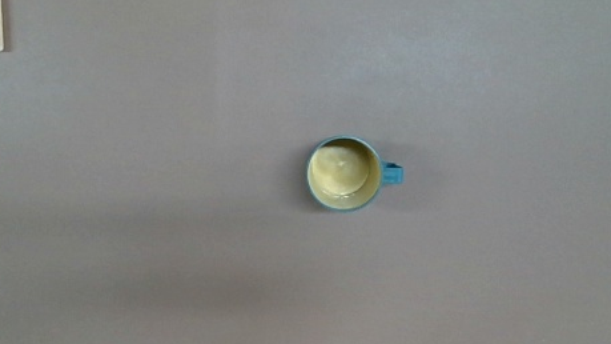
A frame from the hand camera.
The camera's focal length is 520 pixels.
[request] Estimate the cup's real width, not how big it looks in the image.
[reply] 3.6 in.
[request] Find the distance between the cup seen at (345, 174) and the handle seen at (393, 174).
[reply] 2.4 in.
[request] Report the depth value at the handle.
[reply] 24.1 in.
